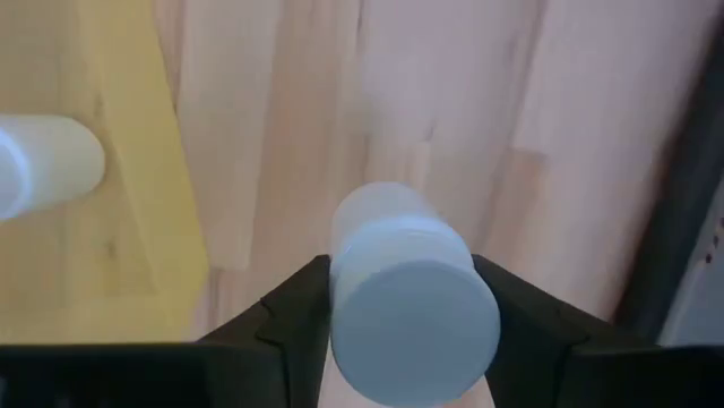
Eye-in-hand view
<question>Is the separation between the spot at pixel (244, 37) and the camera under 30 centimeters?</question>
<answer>Yes</answer>
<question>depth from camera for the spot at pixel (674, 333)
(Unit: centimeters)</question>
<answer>Approx. 22.4 centimeters</answer>
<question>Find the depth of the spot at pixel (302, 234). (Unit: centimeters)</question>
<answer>Approx. 20.2 centimeters</answer>
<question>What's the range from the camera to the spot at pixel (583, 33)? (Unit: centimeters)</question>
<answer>Approx. 19.1 centimeters</answer>
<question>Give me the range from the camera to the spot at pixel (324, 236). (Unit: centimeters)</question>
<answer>Approx. 20.3 centimeters</answer>
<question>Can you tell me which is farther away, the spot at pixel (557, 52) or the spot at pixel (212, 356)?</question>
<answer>The spot at pixel (557, 52)</answer>
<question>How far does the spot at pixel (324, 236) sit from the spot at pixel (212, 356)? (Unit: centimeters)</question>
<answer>Approx. 16.5 centimeters</answer>
